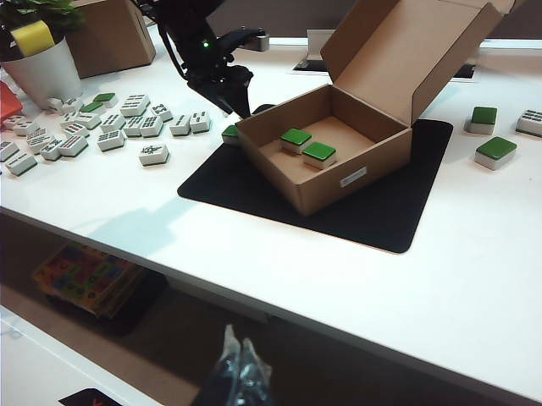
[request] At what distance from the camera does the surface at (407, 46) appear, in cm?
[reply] Around 58.5 centimeters.
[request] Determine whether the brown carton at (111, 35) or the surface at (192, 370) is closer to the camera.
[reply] Looks like the brown carton at (111, 35).
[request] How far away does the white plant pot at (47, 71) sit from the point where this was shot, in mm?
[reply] That's 890 millimeters.
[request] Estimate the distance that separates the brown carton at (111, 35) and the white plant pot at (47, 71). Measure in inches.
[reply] 7.9 inches
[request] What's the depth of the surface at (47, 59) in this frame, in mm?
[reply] 879 millimeters.
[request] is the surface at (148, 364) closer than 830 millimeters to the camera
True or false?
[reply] false
